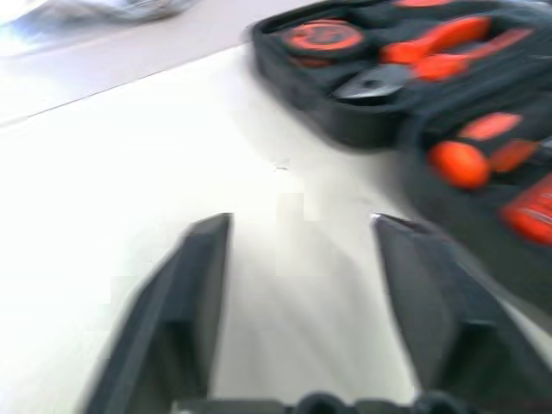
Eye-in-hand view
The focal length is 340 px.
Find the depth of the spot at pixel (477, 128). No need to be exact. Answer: 161 millimetres, roughly.
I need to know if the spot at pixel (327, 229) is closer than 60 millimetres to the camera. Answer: no
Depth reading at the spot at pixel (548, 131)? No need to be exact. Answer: 168 millimetres from the camera.
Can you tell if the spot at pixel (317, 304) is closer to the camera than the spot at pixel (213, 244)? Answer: no
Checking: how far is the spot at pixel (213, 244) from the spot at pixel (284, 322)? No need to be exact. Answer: About 60 millimetres apart.
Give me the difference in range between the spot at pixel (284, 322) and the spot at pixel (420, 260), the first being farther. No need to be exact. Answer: Roughly 51 millimetres farther from the camera.
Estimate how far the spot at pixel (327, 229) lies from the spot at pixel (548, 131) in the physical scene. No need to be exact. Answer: I'd say 124 millimetres.
